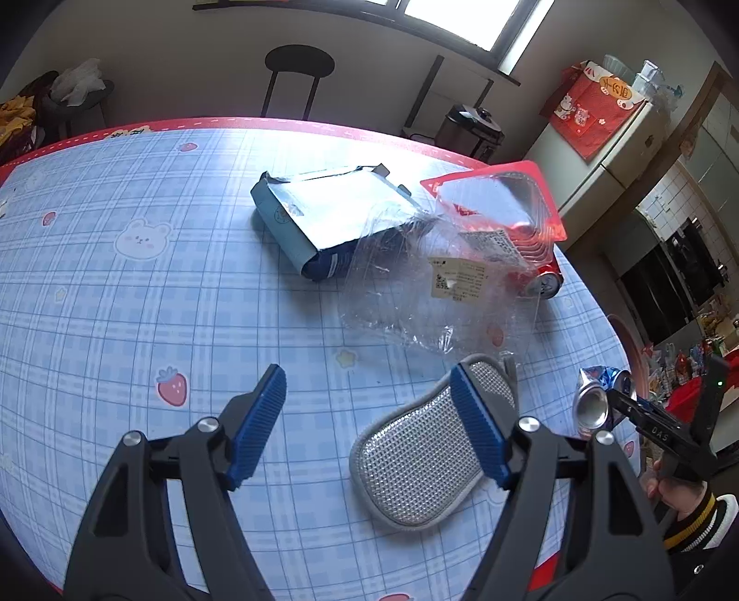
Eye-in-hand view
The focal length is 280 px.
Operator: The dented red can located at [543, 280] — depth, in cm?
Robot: 29.2 cm
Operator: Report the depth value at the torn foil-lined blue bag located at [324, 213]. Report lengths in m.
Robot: 0.245 m
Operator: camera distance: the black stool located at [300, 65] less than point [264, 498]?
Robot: nope
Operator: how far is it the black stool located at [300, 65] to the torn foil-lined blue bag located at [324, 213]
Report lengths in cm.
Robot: 86.4 cm
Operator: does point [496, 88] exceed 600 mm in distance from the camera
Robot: yep
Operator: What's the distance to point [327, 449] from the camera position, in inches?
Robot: 6.9 in
